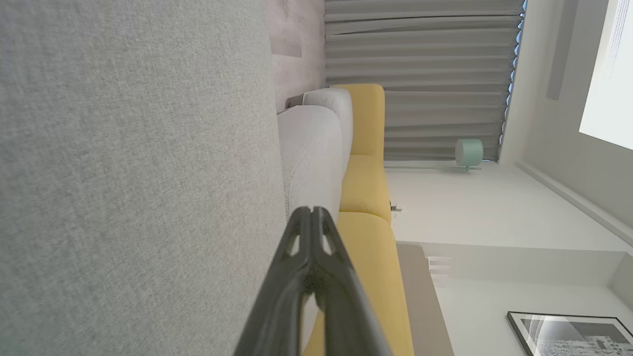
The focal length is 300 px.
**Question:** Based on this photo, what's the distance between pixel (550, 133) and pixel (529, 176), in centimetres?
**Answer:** 46 cm

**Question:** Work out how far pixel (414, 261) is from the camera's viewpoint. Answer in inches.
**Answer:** 73 in

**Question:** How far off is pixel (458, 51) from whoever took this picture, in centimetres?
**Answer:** 333 cm

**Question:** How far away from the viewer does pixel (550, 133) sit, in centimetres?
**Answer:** 308 cm

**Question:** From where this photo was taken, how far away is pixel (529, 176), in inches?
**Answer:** 126 in

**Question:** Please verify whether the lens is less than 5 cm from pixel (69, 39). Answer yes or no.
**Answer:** no

